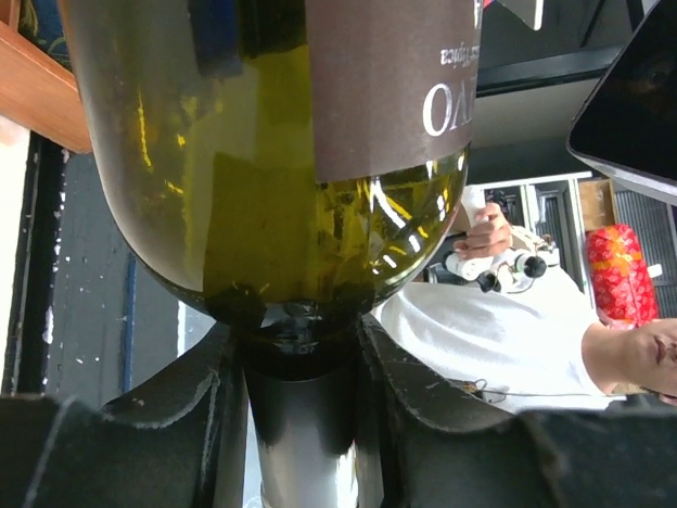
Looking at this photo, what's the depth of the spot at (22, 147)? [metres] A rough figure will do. 0.22 m
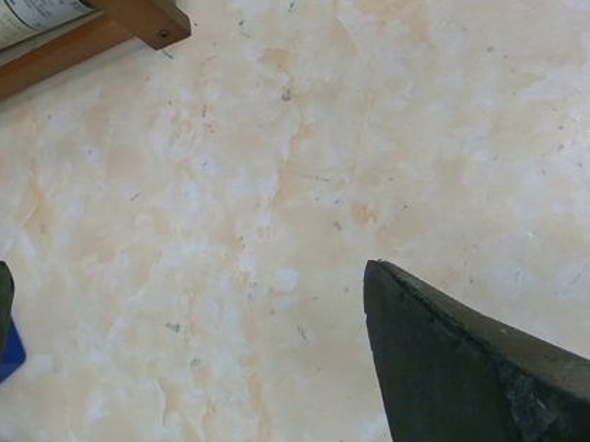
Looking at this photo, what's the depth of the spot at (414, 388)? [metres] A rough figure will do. 0.12 m
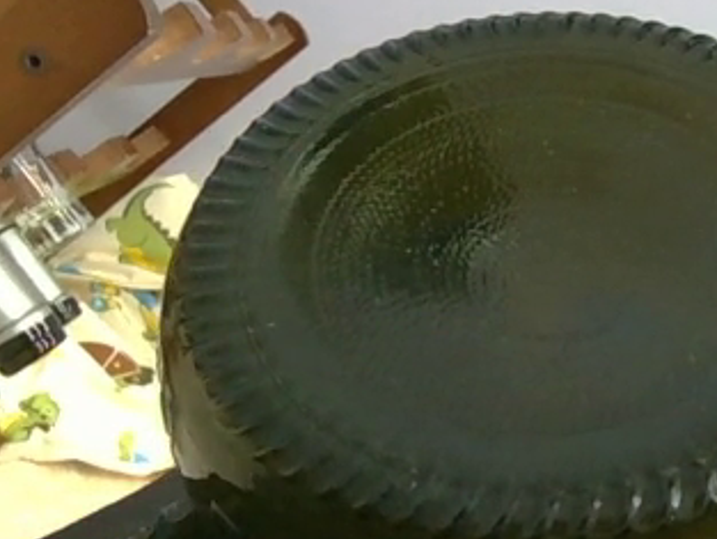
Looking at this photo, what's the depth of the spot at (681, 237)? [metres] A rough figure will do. 0.09 m
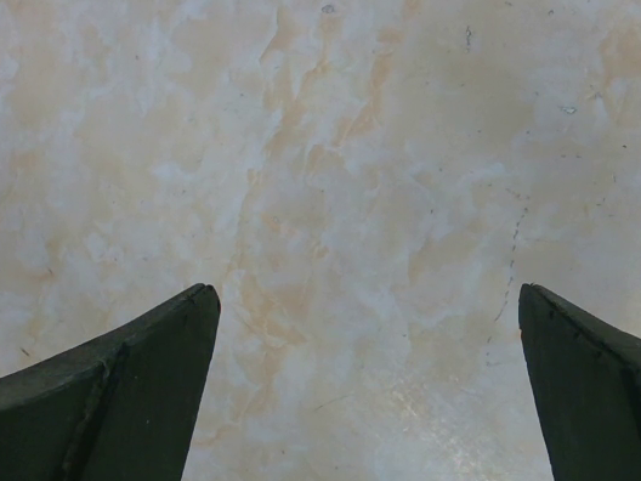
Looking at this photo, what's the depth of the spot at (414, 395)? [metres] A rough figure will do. 0.23 m
